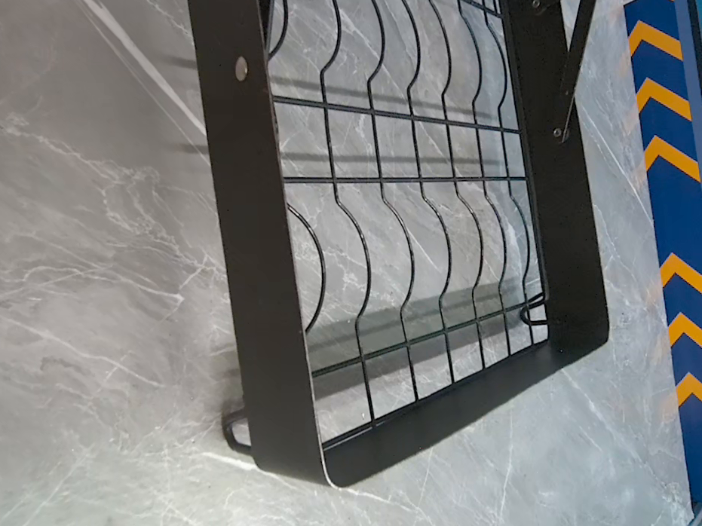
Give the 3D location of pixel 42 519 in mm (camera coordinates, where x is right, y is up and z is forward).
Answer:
(-111, -87, 190)

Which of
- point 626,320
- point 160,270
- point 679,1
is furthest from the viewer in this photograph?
point 679,1

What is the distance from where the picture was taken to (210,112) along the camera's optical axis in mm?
219

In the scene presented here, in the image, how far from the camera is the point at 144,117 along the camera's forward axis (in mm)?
233

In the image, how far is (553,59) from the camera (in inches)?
15.21

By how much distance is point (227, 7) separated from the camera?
202 mm

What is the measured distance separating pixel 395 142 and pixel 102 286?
197 mm

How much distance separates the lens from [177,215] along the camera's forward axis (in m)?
0.24

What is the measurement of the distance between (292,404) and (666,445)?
2.032 feet

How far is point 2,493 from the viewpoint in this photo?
0.603 feet

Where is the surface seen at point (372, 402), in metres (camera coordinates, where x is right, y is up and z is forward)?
(0.013, -0.071, 0.273)

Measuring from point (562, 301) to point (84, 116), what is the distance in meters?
0.34

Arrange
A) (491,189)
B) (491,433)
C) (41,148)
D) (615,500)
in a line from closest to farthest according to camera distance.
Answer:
(41,148) → (491,433) → (491,189) → (615,500)

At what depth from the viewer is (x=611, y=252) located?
0.56m

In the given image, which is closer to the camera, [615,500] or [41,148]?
[41,148]

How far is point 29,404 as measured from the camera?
0.19m

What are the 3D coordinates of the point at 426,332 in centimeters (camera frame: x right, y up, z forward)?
(5.1, -4.4, 33.4)

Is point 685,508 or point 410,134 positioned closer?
point 410,134

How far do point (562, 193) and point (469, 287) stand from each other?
105mm

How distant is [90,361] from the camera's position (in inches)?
8.13

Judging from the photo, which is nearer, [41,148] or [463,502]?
[41,148]

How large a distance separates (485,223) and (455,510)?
198 millimetres

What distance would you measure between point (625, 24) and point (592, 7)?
1.376ft
